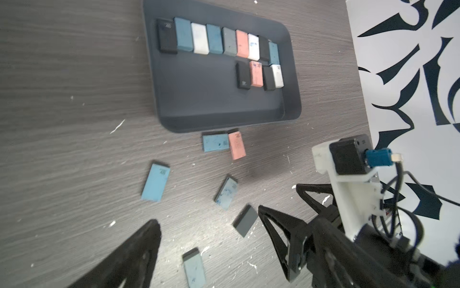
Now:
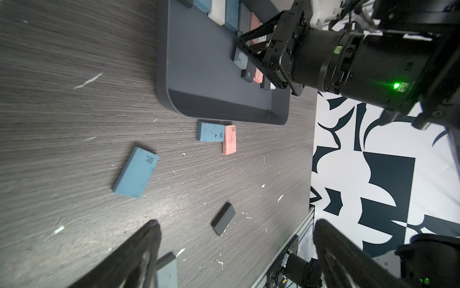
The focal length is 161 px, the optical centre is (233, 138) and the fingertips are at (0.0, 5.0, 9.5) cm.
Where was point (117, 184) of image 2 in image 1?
[142, 192]
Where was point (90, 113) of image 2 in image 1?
[121, 146]
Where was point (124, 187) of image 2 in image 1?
[147, 194]
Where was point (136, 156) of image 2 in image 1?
[152, 170]
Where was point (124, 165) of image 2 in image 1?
[146, 178]
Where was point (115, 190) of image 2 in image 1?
[141, 196]
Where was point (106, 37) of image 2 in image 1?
[124, 96]
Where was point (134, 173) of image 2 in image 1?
[152, 183]
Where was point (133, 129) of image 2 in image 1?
[150, 151]
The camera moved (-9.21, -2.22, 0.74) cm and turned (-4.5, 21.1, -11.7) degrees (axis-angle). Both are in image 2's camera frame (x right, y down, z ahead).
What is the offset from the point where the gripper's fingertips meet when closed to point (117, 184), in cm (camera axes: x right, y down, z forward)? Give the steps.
In image 1: (142, 192)
Lens distortion: small
Corrected for the turn = (142, 192) rotated by (4.5, -21.1, 11.7) degrees = (28, 162)
Disparity in x = 28 - 117 = -89 px
Pixels from centre = 28 - 233 = -205 px
Depth = (focal length * move right - pixels from centre * move ahead) / disparity = (161 * (-9.21) - (-205) * 0.74) / (-89) = (-1482.81 - (-151.7)) / (-89) = -1331.11 / (-89) = 15.0 cm
Right of the camera ~ -11.0 cm
Down from the camera ~ 4.0 cm
From the fingertips = (right, down, depth) - fingertips = (-11.0, 4.0, 15.0) - (0.0, 5.0, 9.5) = (-11.0, -1.0, 5.5) cm
Between the fingers? no
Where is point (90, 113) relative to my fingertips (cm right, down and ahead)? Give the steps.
In image 1: (121, 146)
Lens distortion: small
Corrected for the turn = (121, 146) rotated by (4.5, -21.1, 11.7) degrees = (-3, 92)
Disparity in x = -3 - 90 = -93 px
Pixels from centre = -3 - 233 = -236 px
Depth = (focal length * move right - pixels from centre * move ahead) / disparity = (161 * (-9.21) - (-236) * 0.74) / (-93) = (-1482.81 - (-174.64)) / (-93) = -1308.17 / (-93) = 14.1 cm
Right of the camera ~ -12.7 cm
Down from the camera ~ -2.1 cm
From the fingertips = (right, down, depth) - fingertips = (-12.7, -2.1, 14.1) - (0.0, 5.0, 9.5) = (-12.7, -7.1, 4.6) cm
Between the fingers? no
